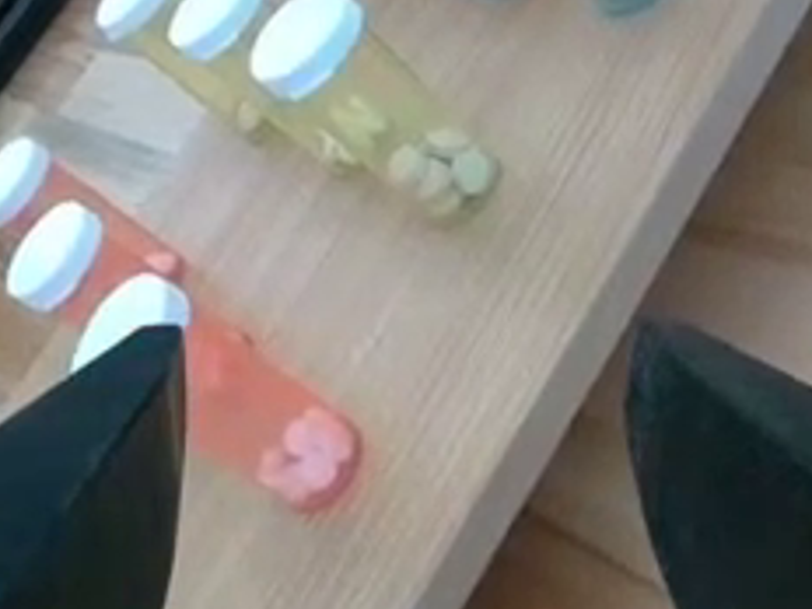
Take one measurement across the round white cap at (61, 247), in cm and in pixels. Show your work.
Real size: about 2.6 cm
Edges: (22, 300), (90, 210)
Apparent size = sqrt((90 - 22)^2 + (300 - 210)^2) = 113 px
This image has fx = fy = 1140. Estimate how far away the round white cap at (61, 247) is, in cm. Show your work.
Depth = focal length * real size / apparent size = 1140 * 2.6 / 113 = 26.2 cm
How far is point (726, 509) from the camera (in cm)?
8.5
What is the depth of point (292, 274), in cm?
32.0
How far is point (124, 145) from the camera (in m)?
0.53
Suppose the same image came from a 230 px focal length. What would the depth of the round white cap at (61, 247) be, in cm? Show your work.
Depth = focal length * real size / apparent size = 230 * 2.6 / 113 = 5.3 cm
